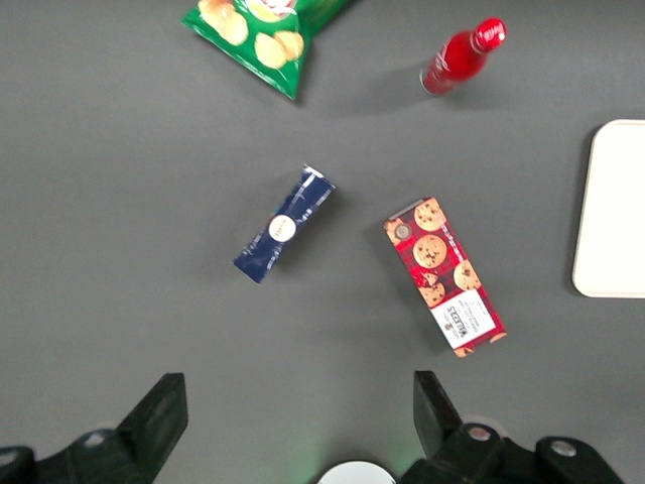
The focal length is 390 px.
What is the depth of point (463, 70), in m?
0.421
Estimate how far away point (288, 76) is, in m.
0.516
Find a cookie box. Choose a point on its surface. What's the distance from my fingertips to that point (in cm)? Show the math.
Where the fingertips would meet: pixel (296, 372), depth ≈ 16.3 cm
Cookie box: pixel (444, 274), depth ≈ 52.1 cm
Forward = object depth - fingertip depth = 52.1 - 16.3 = 35.8 cm
Right of the fingertips ≈ 17.2 cm
Down from the fingertips ≈ -1.6 cm
Total distance = sqrt(forward^2 + right^2 + down^2) = sqrt(35.8^2 + 17.2^2 + (-1.6)^2) = 39.7 cm
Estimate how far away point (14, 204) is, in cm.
56.9
